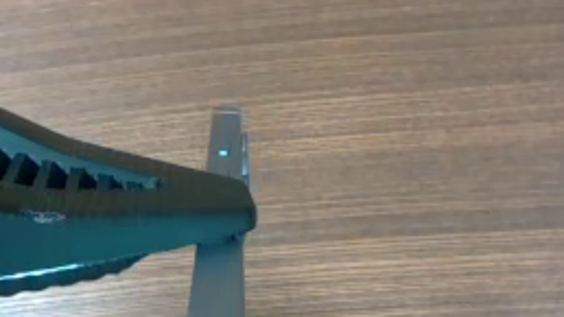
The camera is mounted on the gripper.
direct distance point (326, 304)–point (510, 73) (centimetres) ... 18.1
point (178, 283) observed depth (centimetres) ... 38.2
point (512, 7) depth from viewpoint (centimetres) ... 46.8
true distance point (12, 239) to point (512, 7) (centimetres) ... 42.7
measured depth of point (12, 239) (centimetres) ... 9.2
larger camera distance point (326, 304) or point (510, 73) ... point (510, 73)
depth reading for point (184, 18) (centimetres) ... 47.4
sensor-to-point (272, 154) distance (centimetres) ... 42.2
